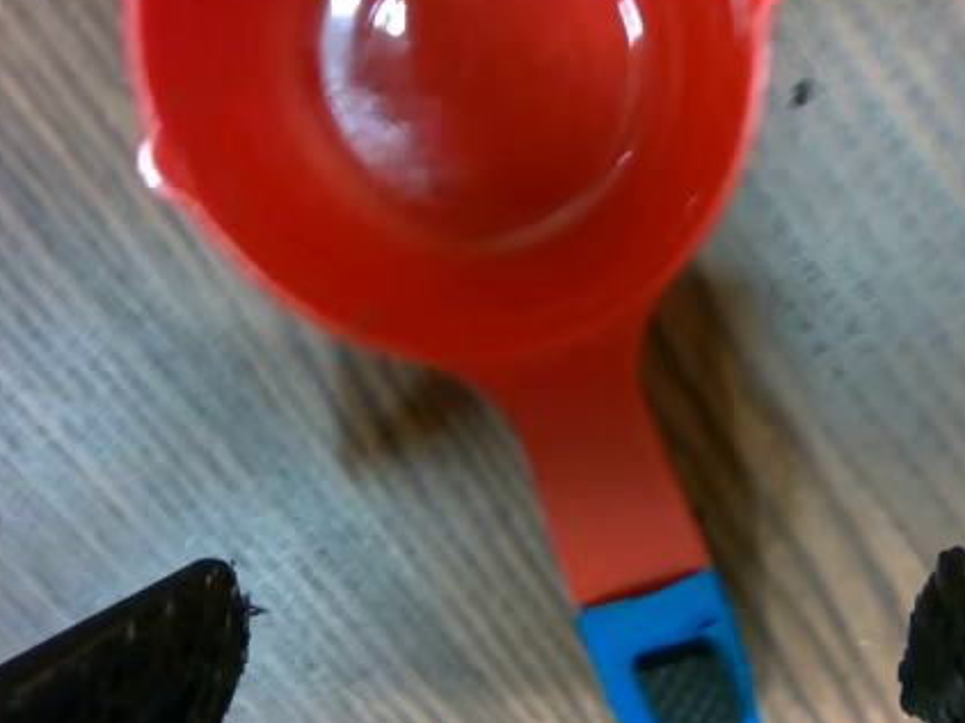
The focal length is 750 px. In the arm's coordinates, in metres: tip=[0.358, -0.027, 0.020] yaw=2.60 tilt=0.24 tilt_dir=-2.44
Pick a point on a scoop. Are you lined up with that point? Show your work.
Scoop: at (453, 104)
Spot straight below the gripper: (579, 575)
Offset right in the picture ≈ -0.017 m
Offset up in the picture ≈ 0.063 m
Picture right, in the arm's axes = (cos(yaw), sin(yaw)) = (cos(2.60), sin(2.60)) = (-0.857, 0.516)
Picture up, in the arm's axes = (-sin(yaw), cos(yaw)) = (-0.516, -0.857)
Move = offset right × picture right + offset up × picture up = -0.017 × (-0.857, 0.516) + 0.063 × (-0.516, -0.857) = (-0.018, -0.063) m
Target = tip + move = (0.358, -0.027) + (-0.018, -0.063) = (0.340, -0.090) m
Distance to move = √((-0.018)² + (-0.063)²) = 0.066 m
Lined up (within 0.02 m)? 0.066 ≥ 0.02, so no
